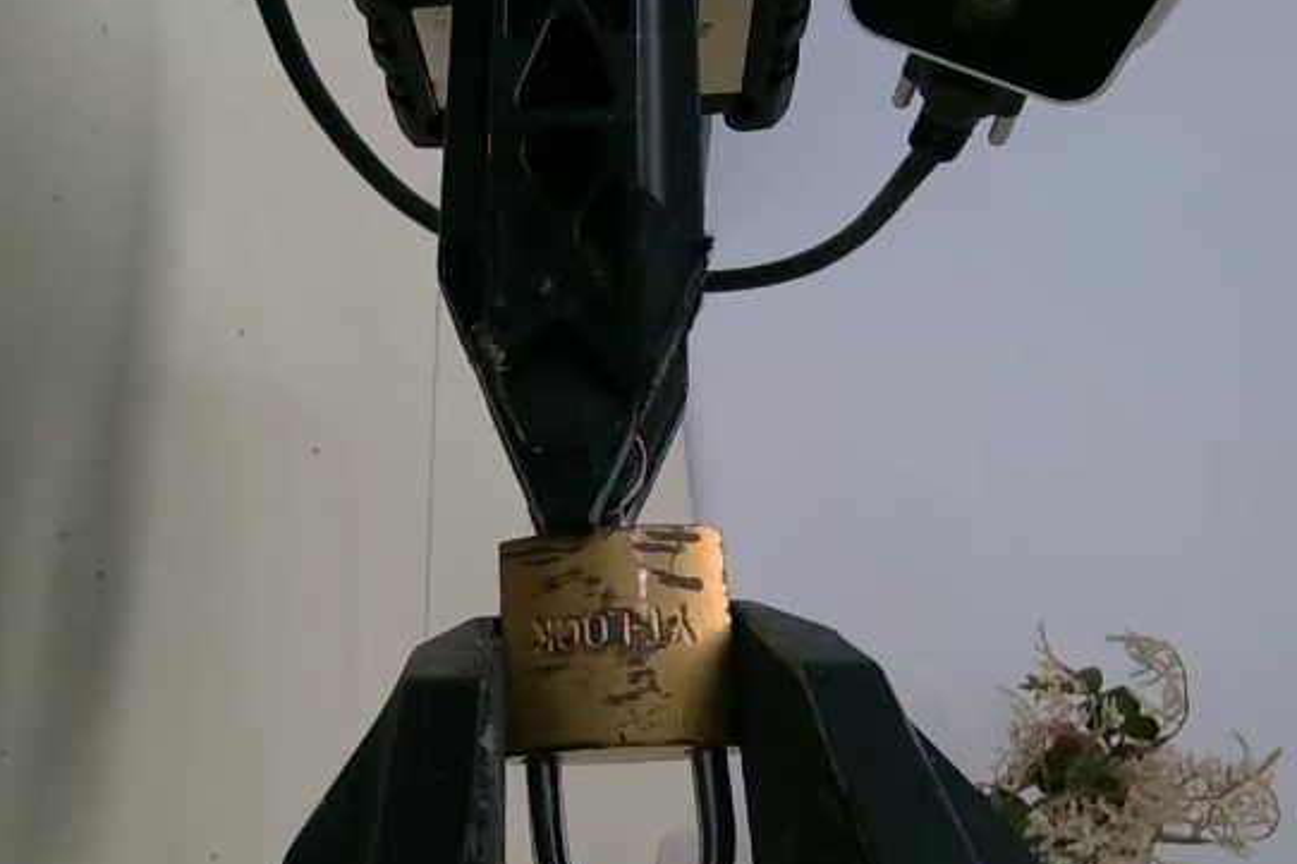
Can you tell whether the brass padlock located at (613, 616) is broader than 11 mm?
Yes
